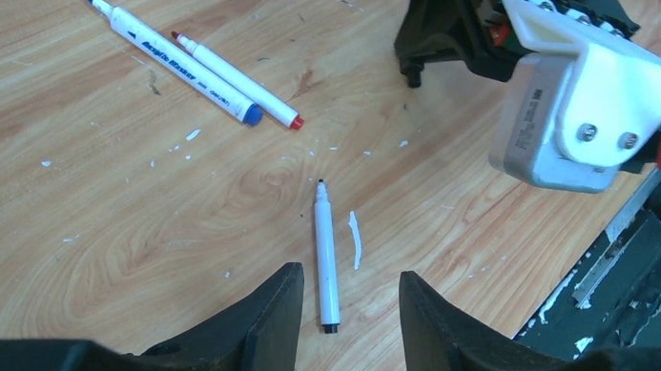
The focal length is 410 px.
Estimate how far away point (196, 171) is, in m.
0.220
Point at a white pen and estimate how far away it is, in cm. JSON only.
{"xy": [325, 254], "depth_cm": 22.4}
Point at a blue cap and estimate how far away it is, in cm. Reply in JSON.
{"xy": [253, 117], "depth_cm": 22.9}
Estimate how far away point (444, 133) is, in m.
0.273
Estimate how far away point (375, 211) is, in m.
0.245
